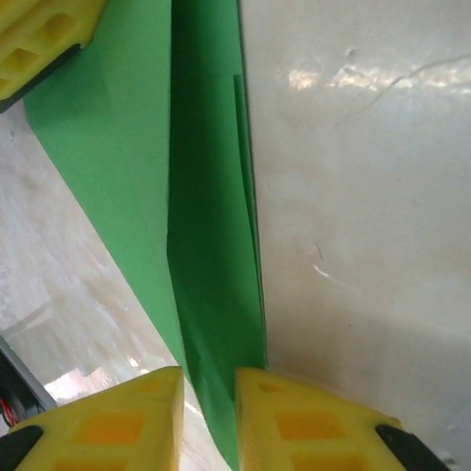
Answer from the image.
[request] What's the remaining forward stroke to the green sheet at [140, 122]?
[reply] Around 25 millimeters to go.
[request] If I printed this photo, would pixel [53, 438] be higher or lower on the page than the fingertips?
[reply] Pixel [53, 438] is lower in the photo.
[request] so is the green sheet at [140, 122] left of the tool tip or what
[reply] yes
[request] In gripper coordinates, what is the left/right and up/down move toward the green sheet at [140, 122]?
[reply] You'd move 16 millimeters left and 58 millimeters up.
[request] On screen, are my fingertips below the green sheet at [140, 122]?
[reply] Yes.
